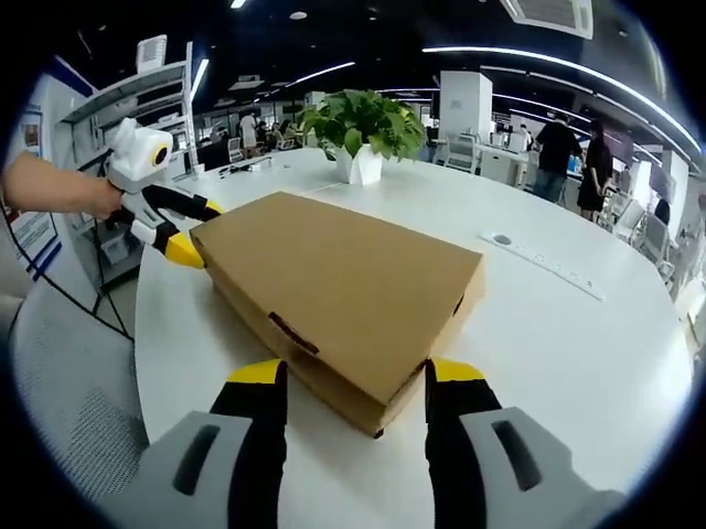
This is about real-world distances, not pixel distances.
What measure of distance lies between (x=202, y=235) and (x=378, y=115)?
0.537m

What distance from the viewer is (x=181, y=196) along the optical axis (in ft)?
0.775

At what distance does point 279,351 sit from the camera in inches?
5.50

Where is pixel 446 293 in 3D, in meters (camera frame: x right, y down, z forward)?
(0.056, 0.020, 0.132)

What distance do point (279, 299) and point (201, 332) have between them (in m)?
0.174

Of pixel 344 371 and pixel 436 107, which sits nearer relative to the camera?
pixel 344 371

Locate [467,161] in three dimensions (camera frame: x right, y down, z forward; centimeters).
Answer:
(153.5, -133.6, 266.1)

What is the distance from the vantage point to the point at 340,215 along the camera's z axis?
22.5 centimetres

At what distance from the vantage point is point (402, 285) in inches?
5.46

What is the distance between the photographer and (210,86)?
3921 millimetres

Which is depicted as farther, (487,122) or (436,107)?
(436,107)

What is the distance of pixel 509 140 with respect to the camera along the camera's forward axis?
12.894 feet

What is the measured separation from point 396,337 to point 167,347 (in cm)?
26.7

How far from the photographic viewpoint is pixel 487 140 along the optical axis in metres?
4.372

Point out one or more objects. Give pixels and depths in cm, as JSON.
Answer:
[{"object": "white pot", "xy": [364, 165], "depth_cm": 64.8}, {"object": "socket strip", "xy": [541, 265], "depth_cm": 31.6}]

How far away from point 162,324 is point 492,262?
498mm

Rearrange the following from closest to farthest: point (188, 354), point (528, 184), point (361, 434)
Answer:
point (361, 434) < point (188, 354) < point (528, 184)

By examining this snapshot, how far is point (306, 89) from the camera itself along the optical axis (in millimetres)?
5556
